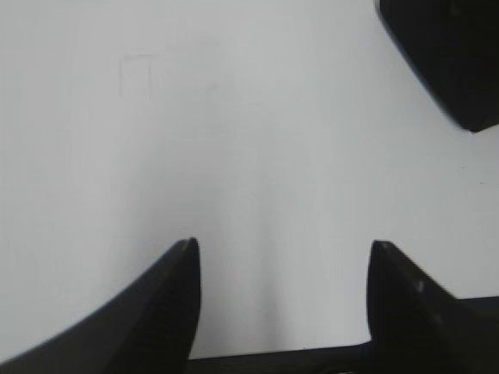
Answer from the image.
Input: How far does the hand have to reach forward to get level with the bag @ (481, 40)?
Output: 19.0 cm
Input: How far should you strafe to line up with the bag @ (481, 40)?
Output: Right 13.1 cm
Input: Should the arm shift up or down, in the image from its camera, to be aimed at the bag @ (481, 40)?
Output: Up
